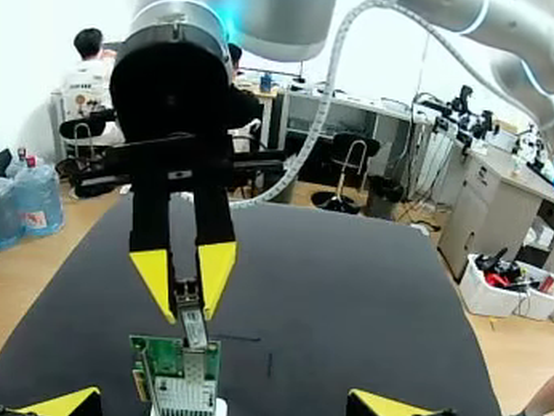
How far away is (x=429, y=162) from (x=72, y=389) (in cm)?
274.9

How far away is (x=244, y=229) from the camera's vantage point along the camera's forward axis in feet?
2.047

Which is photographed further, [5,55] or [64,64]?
[64,64]

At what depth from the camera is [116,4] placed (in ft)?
8.128

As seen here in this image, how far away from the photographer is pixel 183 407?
0.248 m

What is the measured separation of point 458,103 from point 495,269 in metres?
1.174

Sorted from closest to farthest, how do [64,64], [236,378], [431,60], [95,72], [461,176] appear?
[236,378] < [95,72] < [461,176] < [64,64] < [431,60]

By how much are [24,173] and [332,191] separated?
2.195 metres

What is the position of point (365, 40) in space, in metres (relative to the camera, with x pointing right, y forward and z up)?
(0.811, 2.624, 1.477)

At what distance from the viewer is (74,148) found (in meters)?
2.006

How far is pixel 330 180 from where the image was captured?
2.739 metres

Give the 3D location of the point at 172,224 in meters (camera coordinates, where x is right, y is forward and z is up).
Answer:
(-0.193, 0.601, -0.028)

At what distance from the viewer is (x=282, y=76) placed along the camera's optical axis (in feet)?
8.666

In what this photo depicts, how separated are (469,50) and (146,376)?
131.61 inches

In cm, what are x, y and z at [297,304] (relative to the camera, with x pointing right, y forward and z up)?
(3.1, 47.1, -13.8)

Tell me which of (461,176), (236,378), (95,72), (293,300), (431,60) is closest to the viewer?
(236,378)

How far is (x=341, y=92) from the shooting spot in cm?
268.4

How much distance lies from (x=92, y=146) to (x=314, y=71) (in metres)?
1.864

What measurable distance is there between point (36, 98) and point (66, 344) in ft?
8.402

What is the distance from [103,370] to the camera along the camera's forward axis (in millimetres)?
317

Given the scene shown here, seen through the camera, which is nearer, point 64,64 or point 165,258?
point 165,258

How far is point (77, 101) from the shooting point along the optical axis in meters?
1.885

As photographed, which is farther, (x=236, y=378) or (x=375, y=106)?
(x=375, y=106)
